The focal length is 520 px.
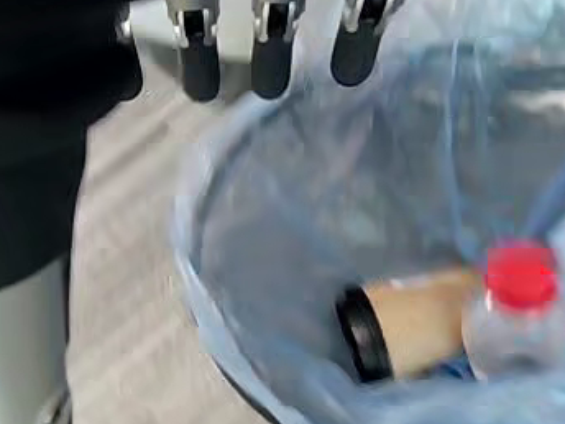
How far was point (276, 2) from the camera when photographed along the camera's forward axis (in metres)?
0.159

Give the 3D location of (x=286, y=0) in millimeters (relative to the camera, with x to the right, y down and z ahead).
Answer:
(1, -63, 155)

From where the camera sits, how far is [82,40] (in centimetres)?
8.3

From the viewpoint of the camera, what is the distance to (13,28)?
0.236ft

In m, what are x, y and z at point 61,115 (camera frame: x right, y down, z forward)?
(-0.038, -0.017, 0.085)

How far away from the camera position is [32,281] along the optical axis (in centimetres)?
10.6

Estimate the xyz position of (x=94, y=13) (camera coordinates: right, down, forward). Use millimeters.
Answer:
(-31, -33, 81)

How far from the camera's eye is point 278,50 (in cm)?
19.3

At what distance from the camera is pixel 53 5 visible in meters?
0.074

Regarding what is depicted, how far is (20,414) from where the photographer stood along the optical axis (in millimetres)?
123

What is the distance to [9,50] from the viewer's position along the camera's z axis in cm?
7.4

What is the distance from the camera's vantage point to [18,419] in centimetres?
12.3
